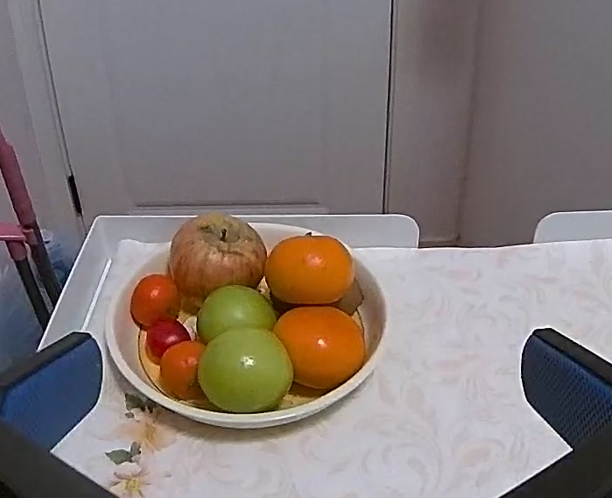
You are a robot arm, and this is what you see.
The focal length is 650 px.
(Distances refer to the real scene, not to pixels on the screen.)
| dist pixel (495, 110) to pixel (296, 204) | 55 cm |
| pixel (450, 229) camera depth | 163 cm |
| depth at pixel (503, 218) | 123 cm |
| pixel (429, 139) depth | 147 cm |
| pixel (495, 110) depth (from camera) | 124 cm |
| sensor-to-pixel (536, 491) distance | 7 cm |
